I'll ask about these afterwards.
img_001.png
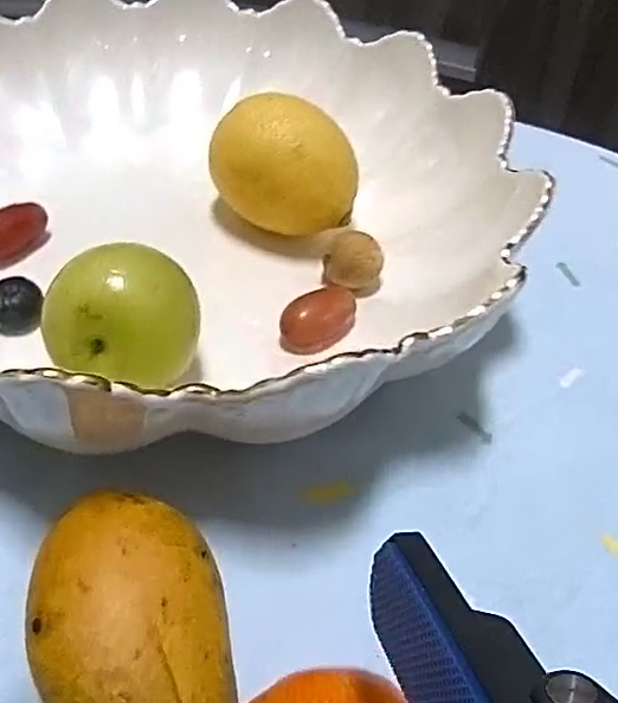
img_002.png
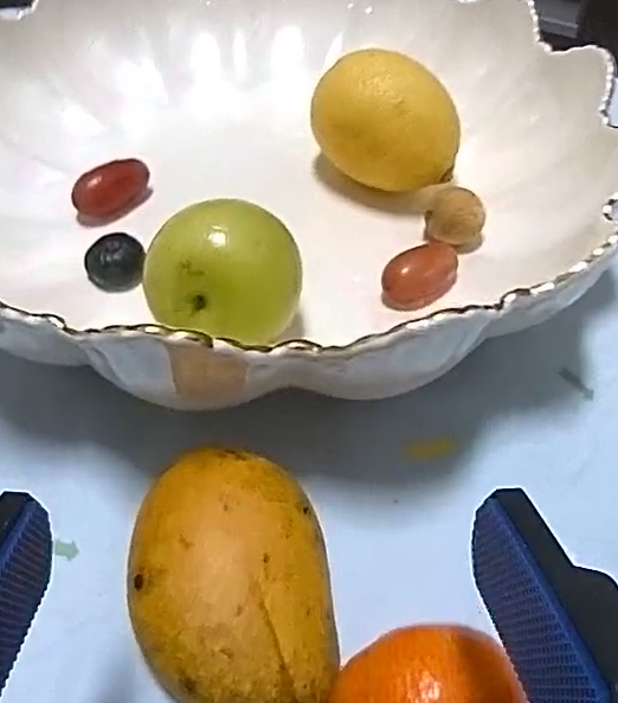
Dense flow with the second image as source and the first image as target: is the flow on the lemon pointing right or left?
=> left
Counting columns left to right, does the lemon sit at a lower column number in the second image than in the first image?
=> no
